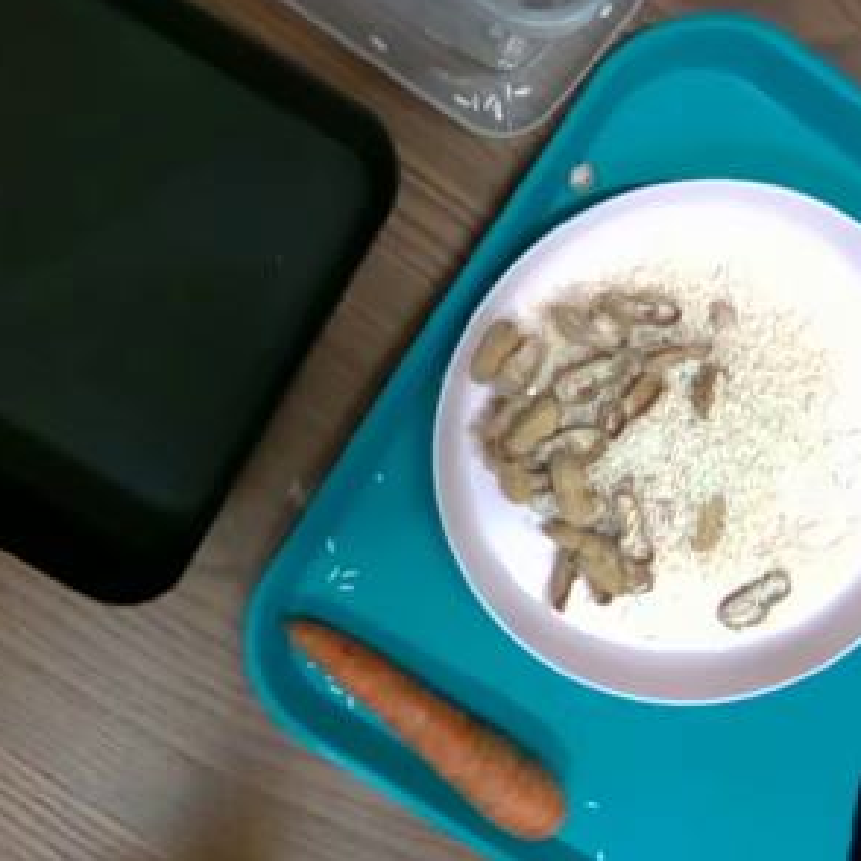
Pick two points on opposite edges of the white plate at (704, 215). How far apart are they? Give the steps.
Real span: about 18.7 cm
Opposite edges: (699, 183), (699, 701)
Span in the image = 701 - 183 = 518 px
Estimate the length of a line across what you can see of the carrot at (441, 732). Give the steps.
Real span: about 12.3 cm
Opposite edges: (302, 621), (558, 826)
Span in the image = sqrt((558 - 302)^2 + (826 - 621)^2) = 328 px
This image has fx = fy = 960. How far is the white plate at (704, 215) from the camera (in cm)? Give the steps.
Distance from the camera = focal length * real span / span in the image = 960 * 18.7 / 518 = 34.7 cm
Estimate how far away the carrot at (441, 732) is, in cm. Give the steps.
Distance from the camera = focal length * real span / span in the image = 960 * 12.3 / 328 = 36.0 cm
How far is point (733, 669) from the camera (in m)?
0.357
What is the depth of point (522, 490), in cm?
34.6
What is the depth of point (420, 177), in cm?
33.9
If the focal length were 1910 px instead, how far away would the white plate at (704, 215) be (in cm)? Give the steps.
Distance from the camera = focal length * real span / span in the image = 1910 * 18.7 / 518 = 69.0 cm
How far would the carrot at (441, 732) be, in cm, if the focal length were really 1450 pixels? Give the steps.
Distance from the camera = focal length * real span / span in the image = 1450 * 12.3 / 328 = 54.4 cm
